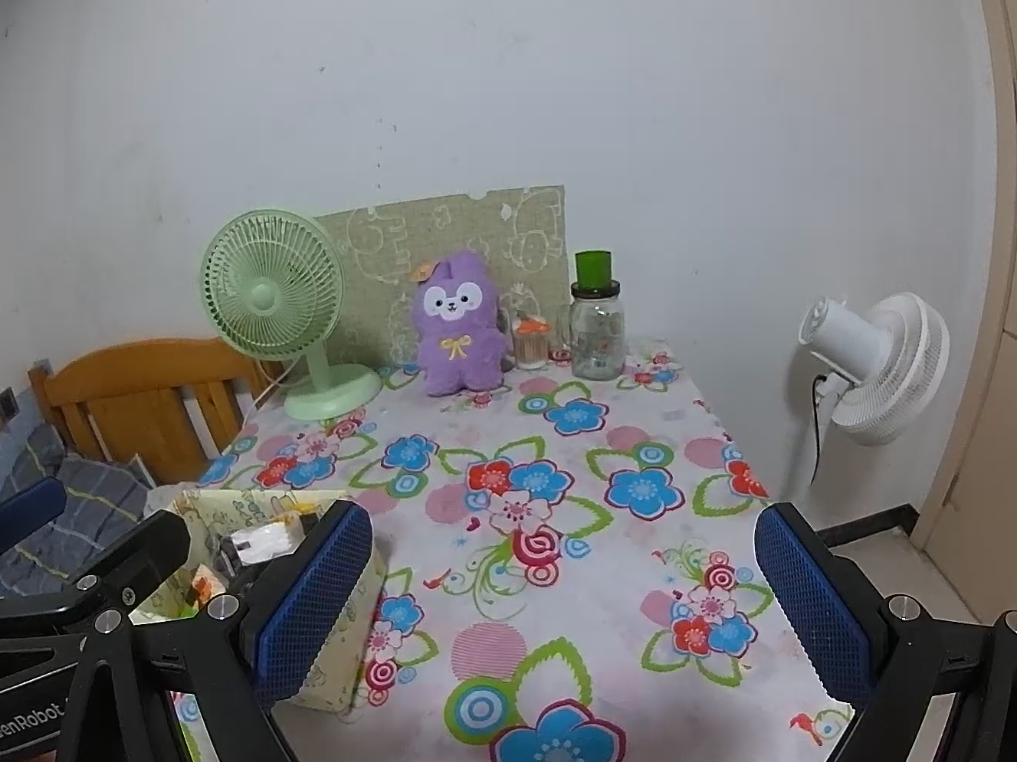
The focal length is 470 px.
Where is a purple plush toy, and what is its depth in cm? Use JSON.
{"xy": [460, 350], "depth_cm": 67.8}
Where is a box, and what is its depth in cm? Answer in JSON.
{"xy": [210, 512], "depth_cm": 33.6}
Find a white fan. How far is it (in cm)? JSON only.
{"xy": [887, 357], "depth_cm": 66.4}
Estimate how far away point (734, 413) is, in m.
0.924
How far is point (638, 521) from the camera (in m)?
0.430
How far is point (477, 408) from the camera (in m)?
0.652
